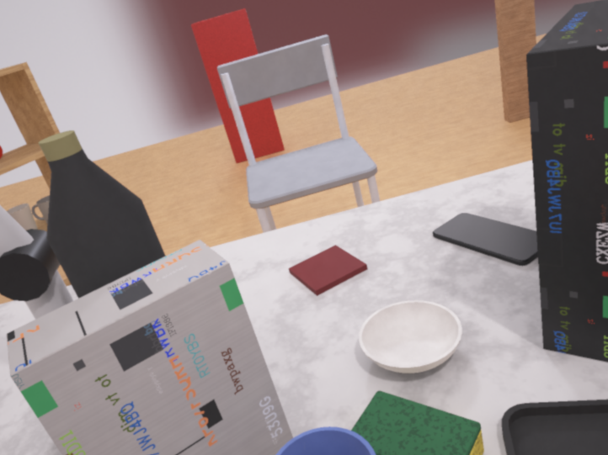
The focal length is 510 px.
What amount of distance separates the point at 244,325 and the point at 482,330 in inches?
10.88

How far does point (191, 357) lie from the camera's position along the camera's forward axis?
0.389 meters

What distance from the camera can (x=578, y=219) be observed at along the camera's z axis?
1.375 ft

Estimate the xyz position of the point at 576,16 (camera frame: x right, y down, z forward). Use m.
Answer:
(0.237, -0.184, 0.448)

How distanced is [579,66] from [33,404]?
44.0 centimetres

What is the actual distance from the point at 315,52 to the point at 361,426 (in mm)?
1639

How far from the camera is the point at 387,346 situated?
554 millimetres

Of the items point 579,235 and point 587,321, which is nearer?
point 579,235

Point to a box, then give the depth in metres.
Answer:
[153, 375], 0.376 metres

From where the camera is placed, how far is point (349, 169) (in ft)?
5.564

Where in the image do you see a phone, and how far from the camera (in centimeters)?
[490, 238], 68.3 centimeters

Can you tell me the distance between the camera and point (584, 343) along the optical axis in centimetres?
47.3

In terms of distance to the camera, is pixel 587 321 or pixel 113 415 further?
pixel 587 321

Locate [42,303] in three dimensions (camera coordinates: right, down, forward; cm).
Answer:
(-26.2, 7.6, 50.4)

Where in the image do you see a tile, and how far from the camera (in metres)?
[327,269], 0.714 metres

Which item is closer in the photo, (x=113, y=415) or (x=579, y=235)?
(x=113, y=415)

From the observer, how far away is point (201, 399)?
0.404 metres

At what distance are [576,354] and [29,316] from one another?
2.580 ft

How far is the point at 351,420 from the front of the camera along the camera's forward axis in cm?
48.3

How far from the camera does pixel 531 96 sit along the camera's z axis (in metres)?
0.391
